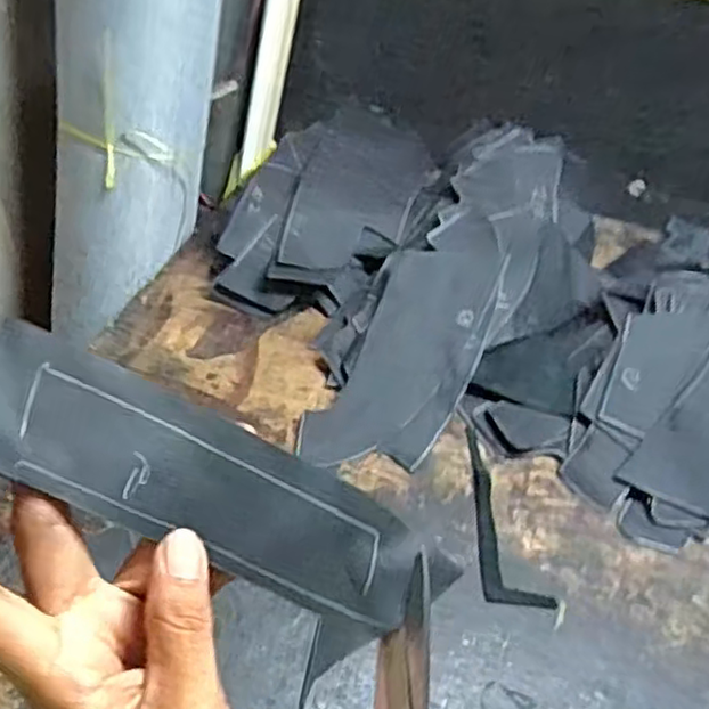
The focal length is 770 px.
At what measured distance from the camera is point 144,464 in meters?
0.23

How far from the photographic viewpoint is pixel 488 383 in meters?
0.57

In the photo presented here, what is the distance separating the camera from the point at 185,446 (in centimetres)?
23.3

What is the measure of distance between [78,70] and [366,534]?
1.625ft

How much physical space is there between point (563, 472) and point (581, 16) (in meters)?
0.41

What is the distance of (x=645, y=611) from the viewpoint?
1.533 ft

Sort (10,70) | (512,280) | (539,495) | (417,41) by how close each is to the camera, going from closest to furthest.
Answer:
1. (539,495)
2. (512,280)
3. (10,70)
4. (417,41)

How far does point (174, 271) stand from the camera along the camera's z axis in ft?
2.07

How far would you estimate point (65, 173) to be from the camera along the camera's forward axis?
651 mm

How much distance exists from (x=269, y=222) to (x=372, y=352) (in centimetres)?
13.8

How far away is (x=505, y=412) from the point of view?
556 millimetres

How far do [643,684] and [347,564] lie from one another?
0.27m

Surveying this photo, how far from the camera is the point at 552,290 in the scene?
609 mm

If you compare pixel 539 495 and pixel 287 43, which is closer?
pixel 539 495

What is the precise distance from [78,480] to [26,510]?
1.8cm

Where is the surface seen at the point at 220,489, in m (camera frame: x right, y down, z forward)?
(-0.044, 0.044, 0.239)

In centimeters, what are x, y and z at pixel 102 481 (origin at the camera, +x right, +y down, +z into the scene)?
(-7.7, 3.9, 22.0)

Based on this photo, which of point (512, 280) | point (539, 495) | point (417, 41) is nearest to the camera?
point (539, 495)

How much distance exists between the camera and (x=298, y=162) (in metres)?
0.64

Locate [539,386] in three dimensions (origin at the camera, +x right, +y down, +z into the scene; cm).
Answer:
(12.1, 2.9, 57.3)

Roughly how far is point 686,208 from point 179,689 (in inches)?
27.27

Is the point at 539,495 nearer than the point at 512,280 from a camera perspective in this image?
Yes
